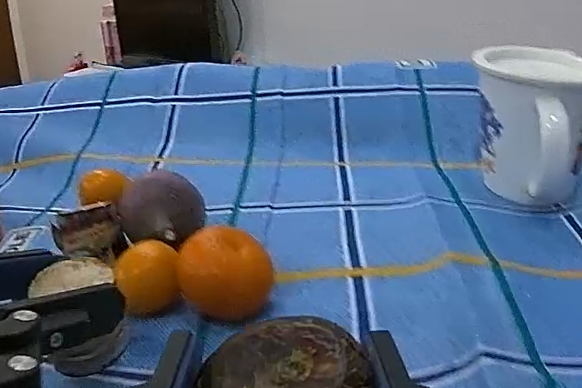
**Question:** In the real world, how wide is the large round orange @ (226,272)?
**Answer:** 1.8 inches

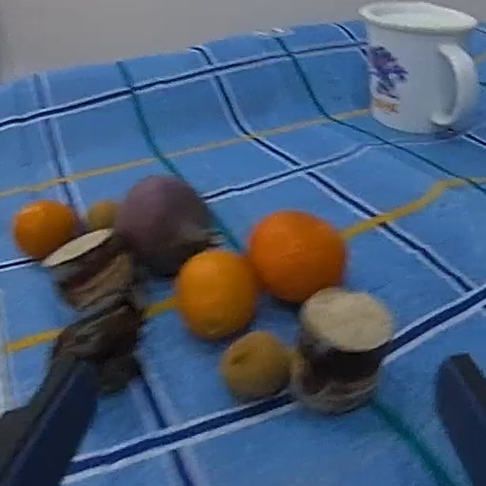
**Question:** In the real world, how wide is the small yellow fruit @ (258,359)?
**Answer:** 1.1 inches

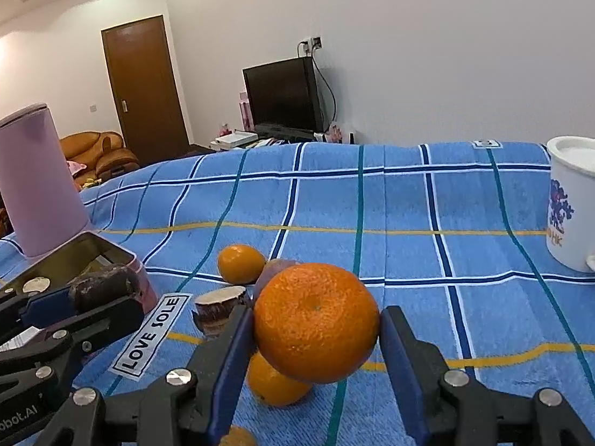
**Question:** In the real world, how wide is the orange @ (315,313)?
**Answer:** 1.7 inches

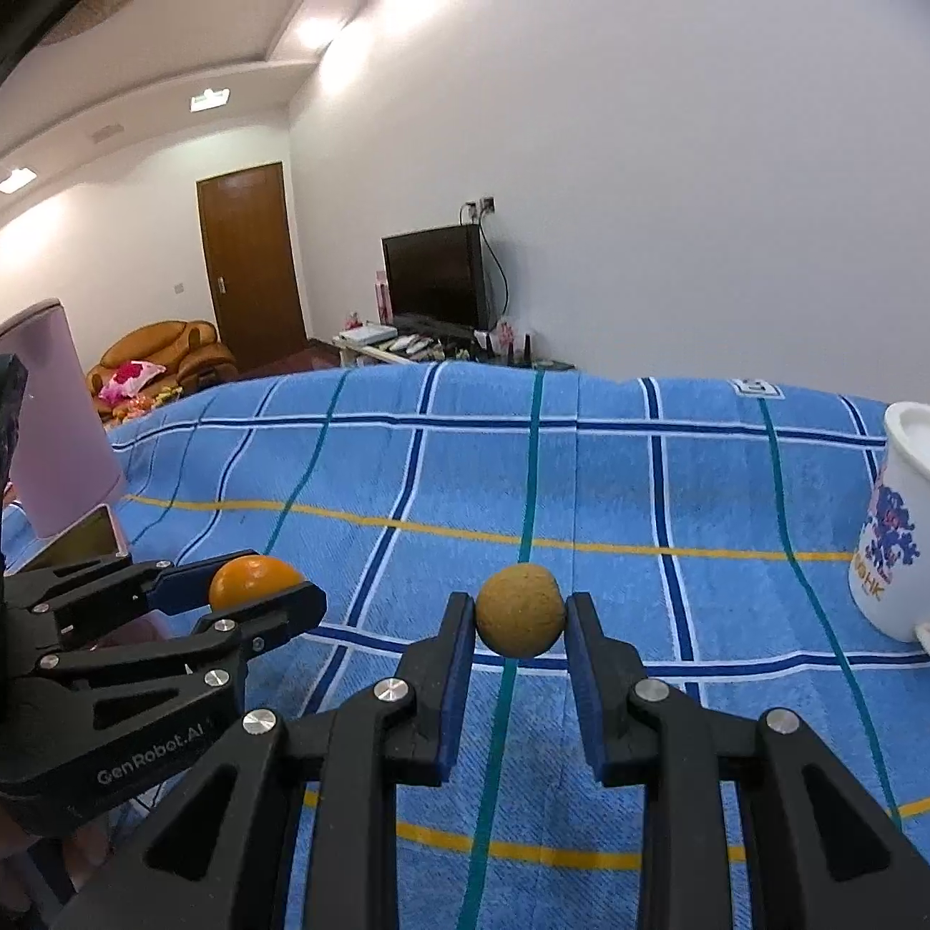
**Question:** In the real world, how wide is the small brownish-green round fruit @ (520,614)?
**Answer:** 0.9 inches

